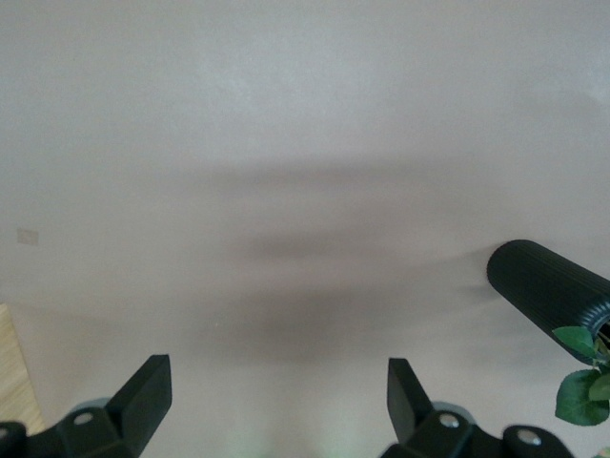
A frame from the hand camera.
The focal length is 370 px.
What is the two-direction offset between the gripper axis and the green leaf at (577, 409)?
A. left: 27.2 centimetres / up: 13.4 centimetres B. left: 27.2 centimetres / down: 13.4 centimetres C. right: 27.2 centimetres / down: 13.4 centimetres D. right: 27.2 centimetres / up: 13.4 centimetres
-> C.
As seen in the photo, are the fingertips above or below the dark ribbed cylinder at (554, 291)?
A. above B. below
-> B.
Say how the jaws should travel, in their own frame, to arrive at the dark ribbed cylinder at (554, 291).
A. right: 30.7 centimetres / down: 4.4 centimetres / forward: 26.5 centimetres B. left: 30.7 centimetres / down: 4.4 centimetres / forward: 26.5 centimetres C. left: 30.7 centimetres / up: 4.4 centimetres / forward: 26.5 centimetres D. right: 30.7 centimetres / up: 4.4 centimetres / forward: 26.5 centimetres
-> A.
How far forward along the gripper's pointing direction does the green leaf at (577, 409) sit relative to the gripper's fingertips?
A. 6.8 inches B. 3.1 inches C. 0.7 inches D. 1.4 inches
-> A.
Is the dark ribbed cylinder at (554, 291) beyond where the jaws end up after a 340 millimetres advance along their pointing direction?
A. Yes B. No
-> B.
